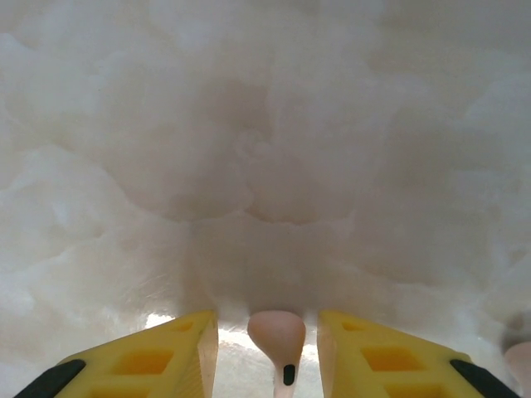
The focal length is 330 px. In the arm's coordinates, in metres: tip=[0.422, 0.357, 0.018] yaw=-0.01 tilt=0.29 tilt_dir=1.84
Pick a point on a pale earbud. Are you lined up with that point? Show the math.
Pale earbud: at (278, 337)
Spot straight below the gripper: (267, 325)
Gap right in the picture ≈ 0.003 m
Gap up in the picture ≈ -0.002 m
Picture right, in the arm's axes = (cos(yaw), sin(yaw)) = (cos(-0.01), sin(-0.01)) = (1.000, -0.010)
Picture up, in the arm's axes = (-sin(yaw), cos(yaw)) = (0.010, 1.000)
Move = gap right × picture right + gap up × picture up = 0.003 × (1.000, -0.010) + (-0.002) × (0.010, 1.000) = (0.003, -0.002) m
Target = tip + move = (0.422, 0.357) + (0.003, -0.002) = (0.425, 0.355) m
Length of the move = √(0.003² + (-0.002)²) = 0.004 m
Lined up (within 0.02 m)? 0.004 < 0.02, so yes
